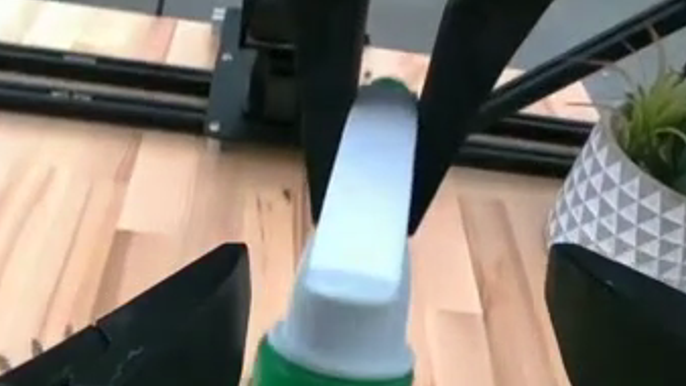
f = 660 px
Query: L/R offset to the grey-white pot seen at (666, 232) from the tips?
Result: right 21.5 centimetres
Query: Measured only along the gripper's pointing direction, how far away from the fingertips is the grey-white pot?
Result: 32.1 centimetres
